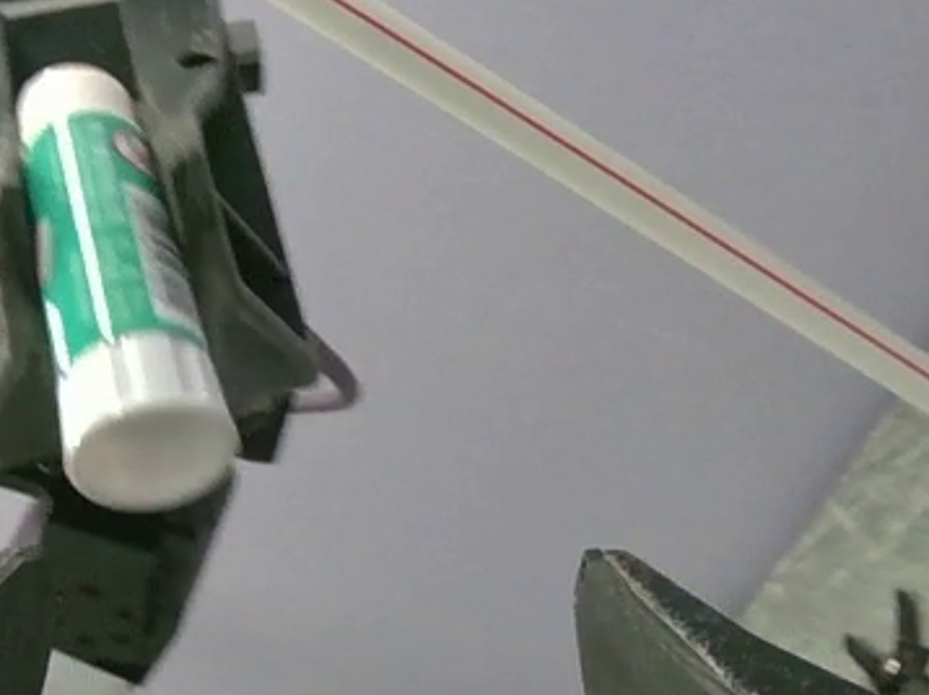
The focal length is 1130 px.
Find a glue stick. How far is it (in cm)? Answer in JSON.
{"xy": [144, 421], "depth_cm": 13.1}
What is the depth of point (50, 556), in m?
0.339
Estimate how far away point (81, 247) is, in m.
0.146
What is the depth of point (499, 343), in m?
0.749
